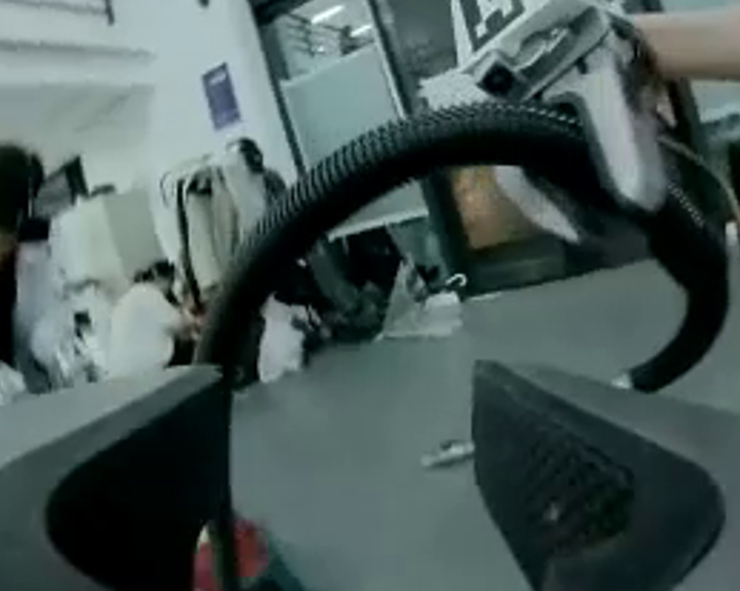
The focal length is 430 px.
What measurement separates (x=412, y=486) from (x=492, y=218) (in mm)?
1883

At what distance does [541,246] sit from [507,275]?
12.54 inches

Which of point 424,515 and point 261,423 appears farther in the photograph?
point 261,423

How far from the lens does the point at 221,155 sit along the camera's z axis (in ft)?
9.48

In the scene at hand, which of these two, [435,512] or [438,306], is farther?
[438,306]

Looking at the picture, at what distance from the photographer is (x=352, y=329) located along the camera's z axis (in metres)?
3.12

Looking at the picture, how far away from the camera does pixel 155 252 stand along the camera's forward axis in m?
3.73

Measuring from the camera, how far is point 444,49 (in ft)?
8.32

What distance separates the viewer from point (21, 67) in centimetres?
221.5

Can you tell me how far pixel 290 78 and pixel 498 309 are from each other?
2360 millimetres

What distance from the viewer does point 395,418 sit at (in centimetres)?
206.9

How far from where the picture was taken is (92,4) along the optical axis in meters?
2.82

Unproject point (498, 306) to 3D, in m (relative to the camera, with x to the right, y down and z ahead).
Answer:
(0.823, 0.093, 2.812)

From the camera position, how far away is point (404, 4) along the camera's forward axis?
8.188 feet

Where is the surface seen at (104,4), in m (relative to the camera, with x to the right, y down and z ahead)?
(-2.463, -2.478, 2.918)

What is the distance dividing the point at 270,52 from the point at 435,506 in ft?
10.66

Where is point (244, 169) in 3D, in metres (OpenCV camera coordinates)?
(-0.859, -0.823, 2.781)

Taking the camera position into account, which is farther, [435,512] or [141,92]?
[141,92]

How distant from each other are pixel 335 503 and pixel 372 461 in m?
0.24

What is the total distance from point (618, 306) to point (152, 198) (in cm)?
373.2

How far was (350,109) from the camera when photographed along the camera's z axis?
2995 mm
